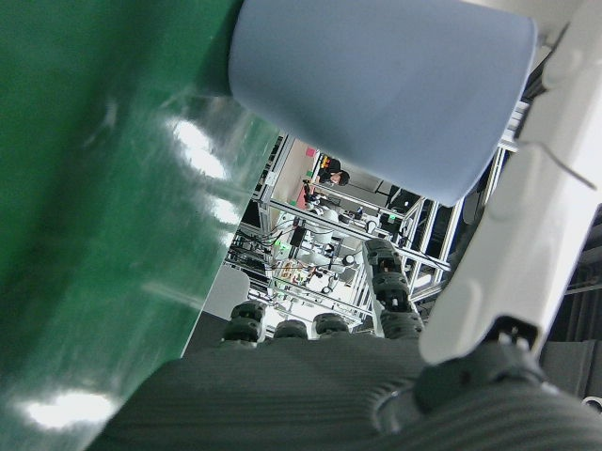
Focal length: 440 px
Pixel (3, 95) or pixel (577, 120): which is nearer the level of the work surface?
It's pixel (3, 95).

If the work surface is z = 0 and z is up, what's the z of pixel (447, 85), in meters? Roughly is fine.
It's 0.07 m up.

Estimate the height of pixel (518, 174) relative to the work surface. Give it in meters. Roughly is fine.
Its height is 0.08 m.

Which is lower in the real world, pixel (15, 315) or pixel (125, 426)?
It's pixel (15, 315).

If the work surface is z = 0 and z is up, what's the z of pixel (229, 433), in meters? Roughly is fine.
It's 0.05 m up.

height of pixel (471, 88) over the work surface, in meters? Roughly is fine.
It's 0.08 m up.

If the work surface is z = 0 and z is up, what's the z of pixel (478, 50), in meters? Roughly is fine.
Its height is 0.08 m.

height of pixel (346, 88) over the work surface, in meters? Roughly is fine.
Its height is 0.04 m.

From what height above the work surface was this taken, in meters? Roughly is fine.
The camera is at 0.05 m.

